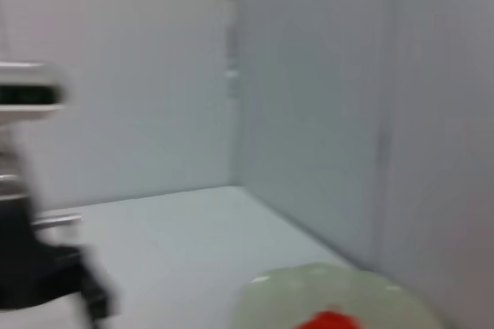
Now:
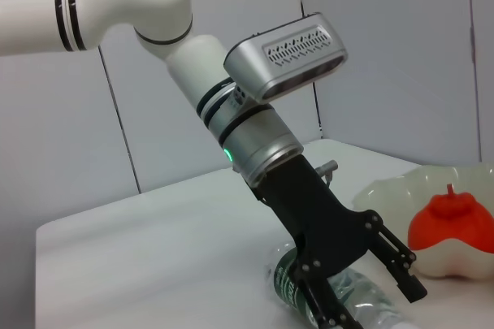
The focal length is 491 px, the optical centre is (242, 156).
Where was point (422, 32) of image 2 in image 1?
[337, 120]
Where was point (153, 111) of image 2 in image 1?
[53, 130]
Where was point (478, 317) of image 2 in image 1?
out of view
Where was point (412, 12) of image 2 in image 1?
[332, 98]
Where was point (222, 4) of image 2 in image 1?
[151, 34]
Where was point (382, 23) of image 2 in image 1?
[304, 97]
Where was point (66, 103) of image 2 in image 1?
out of view
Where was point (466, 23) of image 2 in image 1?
[378, 128]
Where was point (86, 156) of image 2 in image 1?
out of view
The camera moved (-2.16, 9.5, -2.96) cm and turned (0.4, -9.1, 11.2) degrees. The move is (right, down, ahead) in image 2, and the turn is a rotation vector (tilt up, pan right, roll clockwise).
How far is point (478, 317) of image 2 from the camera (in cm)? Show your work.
Match in image 1: out of view, so can't triangulate
Estimated depth ≈ 43.0 cm
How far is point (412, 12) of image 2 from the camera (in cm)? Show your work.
Match in image 1: (332, 98)
Lens distortion: small
Corrected for the turn = (332, 98) rotated by (-0.4, 9.1, -11.2) degrees = (402, 74)
Disparity in y = 74 - 12 = 62 px
Pixels from centre = 74 - 156 = -82 px
Depth = (focal length × move down - pixels from centre × move ahead) / disparity = (491 × 9.5 - (-82) × (-2.96)) / 62 = (4664.5 - 242.72) / 62 = 4421.78 / 62 = 71.3 cm
